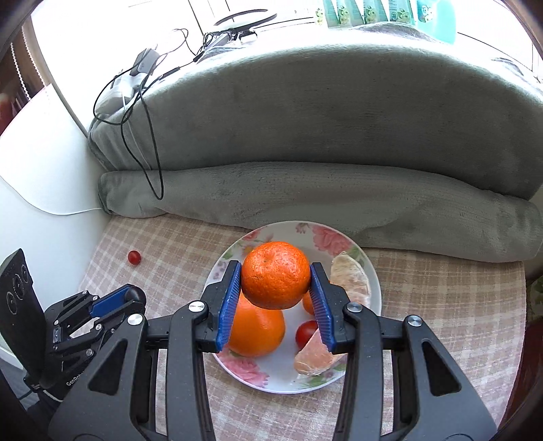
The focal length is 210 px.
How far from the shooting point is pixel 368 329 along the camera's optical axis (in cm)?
6.2

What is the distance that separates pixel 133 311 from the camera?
0.136 metres

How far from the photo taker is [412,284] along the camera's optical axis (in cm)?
18.2

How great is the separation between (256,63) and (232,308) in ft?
0.620

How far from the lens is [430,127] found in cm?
13.6

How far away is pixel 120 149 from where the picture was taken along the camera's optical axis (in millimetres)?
329

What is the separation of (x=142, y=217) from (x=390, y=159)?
434mm

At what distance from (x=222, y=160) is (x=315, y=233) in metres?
0.153

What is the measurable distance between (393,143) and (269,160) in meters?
0.141

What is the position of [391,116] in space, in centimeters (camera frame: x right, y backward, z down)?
(10.3, -14.7, -8.6)

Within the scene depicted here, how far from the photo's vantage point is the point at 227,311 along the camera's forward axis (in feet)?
0.264

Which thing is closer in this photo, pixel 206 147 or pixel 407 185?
pixel 407 185

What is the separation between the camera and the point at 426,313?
0.157 metres

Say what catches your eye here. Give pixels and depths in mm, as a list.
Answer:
- tangerine (276,275): 102 mm
- cherry tomato (134,257): 298 mm
- plate (373,281): 170 mm

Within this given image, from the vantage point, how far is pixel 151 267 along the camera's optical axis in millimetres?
292

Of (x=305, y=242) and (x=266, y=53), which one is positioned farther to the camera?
(x=305, y=242)

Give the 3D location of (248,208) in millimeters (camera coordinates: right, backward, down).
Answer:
(-30, -255, -7)

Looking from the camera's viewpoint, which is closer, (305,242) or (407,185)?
(407,185)
